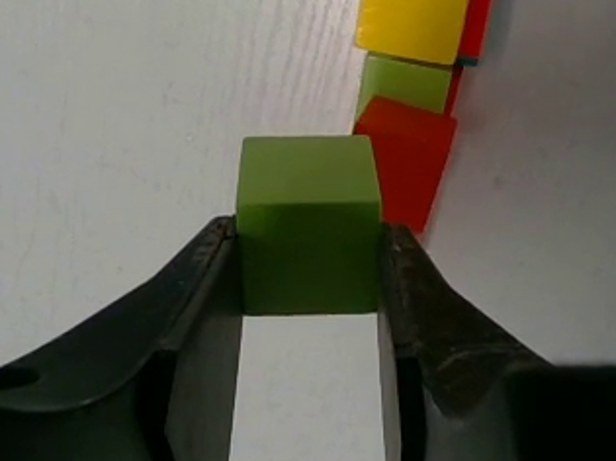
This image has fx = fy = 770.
Which way would a fan aimed from the lime-green cube at column 309, row 202 at the red cube at column 409, row 135 push the air, left or right as seen by the camera? right
On the horizontal interval spanning the centers of the lime-green cube at column 309, row 202 and the red cube at column 409, row 135, which end, left or right, is the red cube at column 409, row 135 at? right
If the gripper always grabs whichever remaining object is closest to the camera, would it grab the red cube at column 409, row 135 later than the lime-green cube at column 309, row 202? yes
